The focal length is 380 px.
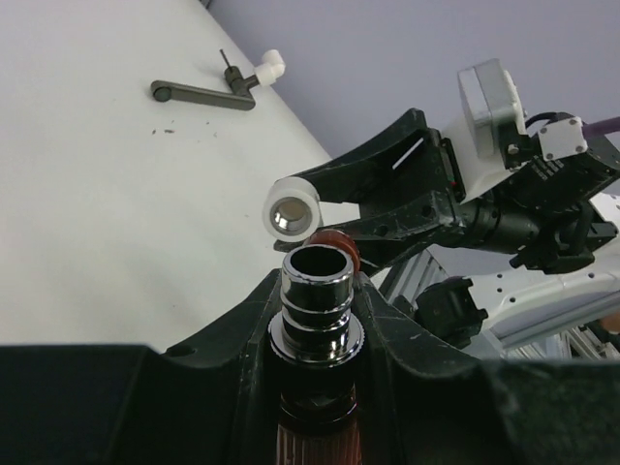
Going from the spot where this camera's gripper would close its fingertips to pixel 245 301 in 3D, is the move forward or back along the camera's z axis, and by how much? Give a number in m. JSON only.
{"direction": "back", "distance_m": 0.040}

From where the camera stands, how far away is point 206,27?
0.758 metres

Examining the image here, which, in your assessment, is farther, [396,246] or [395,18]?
[395,18]

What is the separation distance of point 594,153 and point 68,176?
46.7 centimetres

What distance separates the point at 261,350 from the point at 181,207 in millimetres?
424

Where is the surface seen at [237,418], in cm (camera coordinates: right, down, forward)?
(-1.3, 3.2, 6.4)

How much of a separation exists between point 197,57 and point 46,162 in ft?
1.258

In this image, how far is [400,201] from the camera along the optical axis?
0.281 meters

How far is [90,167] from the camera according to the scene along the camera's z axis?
1.380 ft

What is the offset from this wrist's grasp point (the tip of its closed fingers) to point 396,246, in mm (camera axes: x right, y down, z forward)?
(56, -10, 116)

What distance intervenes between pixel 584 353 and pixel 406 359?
1396 mm

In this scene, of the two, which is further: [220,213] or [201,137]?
[201,137]

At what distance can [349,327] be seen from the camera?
10.5 centimetres

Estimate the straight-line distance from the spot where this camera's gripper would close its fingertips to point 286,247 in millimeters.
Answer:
127

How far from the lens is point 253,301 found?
0.109 m

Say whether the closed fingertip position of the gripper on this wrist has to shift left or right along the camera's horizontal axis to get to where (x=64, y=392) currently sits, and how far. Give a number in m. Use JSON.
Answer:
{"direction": "left", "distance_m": 0.022}

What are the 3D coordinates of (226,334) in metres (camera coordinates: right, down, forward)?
(-0.020, 0.023, 0.085)

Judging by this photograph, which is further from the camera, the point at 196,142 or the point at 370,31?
the point at 370,31

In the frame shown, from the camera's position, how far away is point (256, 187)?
0.591 meters

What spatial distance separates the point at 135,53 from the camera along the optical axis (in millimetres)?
572

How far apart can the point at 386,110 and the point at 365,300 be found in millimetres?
723

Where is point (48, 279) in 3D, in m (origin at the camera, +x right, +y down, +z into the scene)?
(-0.238, 0.042, 0.334)

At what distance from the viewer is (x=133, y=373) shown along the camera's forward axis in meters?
0.035

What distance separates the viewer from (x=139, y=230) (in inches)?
16.48

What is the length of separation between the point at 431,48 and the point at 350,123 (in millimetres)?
212

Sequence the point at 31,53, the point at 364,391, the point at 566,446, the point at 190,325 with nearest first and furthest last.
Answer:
the point at 566,446, the point at 364,391, the point at 190,325, the point at 31,53

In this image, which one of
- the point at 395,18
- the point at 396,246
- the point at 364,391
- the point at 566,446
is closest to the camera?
the point at 566,446
